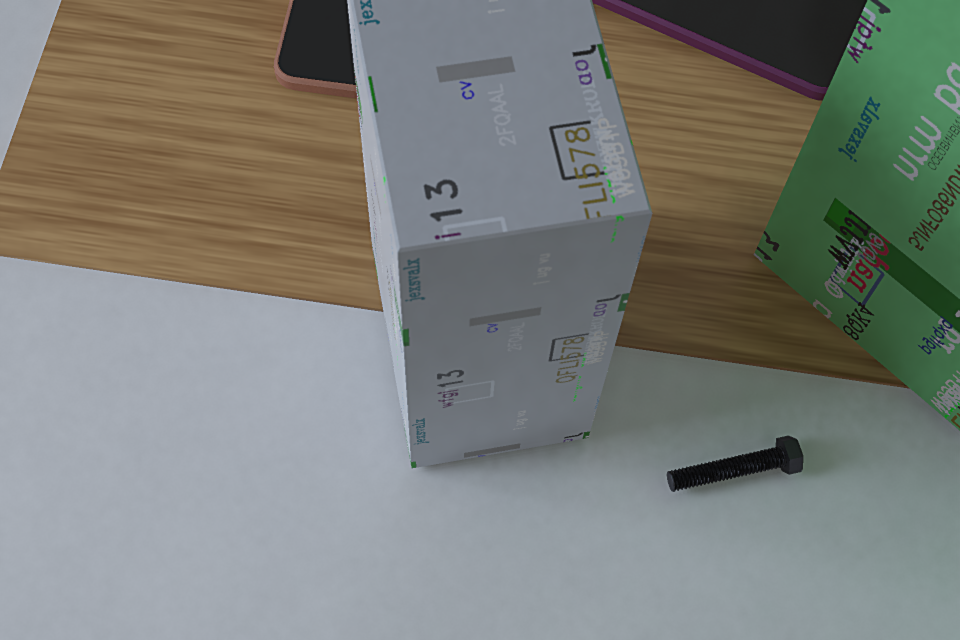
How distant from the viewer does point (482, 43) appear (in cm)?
35.4

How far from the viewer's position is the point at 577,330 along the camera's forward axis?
39.1 cm

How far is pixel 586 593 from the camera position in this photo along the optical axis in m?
0.46

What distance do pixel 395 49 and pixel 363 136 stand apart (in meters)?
0.07

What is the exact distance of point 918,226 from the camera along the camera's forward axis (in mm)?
426

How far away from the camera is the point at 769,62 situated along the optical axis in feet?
1.79

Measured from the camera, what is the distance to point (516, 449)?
47.7 centimetres

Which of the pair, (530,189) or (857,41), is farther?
(857,41)

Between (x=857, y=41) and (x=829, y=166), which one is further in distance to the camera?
(x=829, y=166)

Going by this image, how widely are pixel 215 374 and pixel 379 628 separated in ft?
0.37

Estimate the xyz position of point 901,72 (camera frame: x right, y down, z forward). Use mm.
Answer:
(124, -73, 386)

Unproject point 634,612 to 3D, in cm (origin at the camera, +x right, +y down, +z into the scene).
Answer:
(5.4, 10.2, 45.7)

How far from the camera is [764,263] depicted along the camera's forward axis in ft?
1.69

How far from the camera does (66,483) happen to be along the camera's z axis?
1.547 feet

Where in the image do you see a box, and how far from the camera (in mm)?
(496, 215), 331 mm

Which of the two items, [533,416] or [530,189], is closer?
[530,189]

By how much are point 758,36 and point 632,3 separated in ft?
0.18

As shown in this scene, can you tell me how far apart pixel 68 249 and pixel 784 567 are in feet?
0.97
